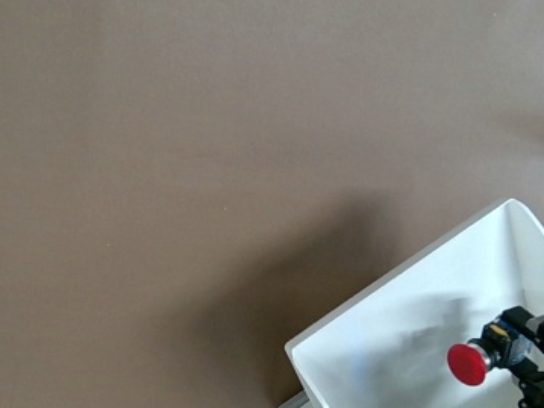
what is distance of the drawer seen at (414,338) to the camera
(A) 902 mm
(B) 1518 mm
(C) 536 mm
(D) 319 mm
C
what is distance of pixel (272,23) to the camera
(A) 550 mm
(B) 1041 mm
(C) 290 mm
A
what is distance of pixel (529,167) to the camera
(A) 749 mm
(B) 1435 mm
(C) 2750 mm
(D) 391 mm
A
